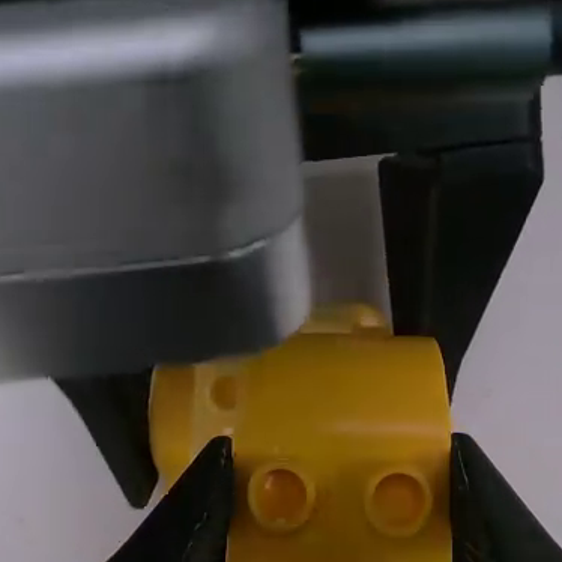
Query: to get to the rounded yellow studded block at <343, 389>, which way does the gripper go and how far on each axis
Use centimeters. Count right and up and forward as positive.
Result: [+0.2, +1.5, +0.2]
